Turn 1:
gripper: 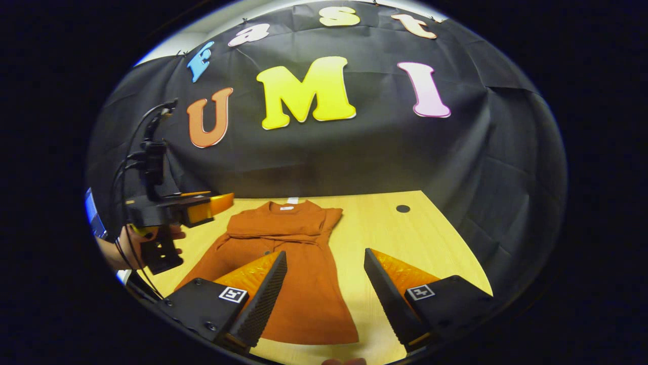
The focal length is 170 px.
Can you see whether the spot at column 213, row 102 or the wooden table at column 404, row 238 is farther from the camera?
spot at column 213, row 102

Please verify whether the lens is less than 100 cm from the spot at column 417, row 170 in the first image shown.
yep

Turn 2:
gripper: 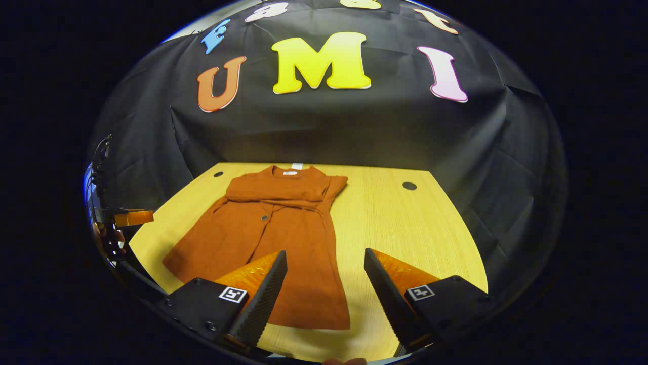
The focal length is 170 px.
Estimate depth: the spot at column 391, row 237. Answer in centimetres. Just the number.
34.6

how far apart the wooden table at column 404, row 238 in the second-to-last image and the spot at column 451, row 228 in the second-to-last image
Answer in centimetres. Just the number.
17.7

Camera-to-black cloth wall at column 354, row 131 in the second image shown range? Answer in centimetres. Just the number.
56.3

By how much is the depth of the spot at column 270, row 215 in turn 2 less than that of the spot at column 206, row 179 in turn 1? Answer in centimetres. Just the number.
29.4

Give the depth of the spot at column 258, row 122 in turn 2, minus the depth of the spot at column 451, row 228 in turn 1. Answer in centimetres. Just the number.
19.6

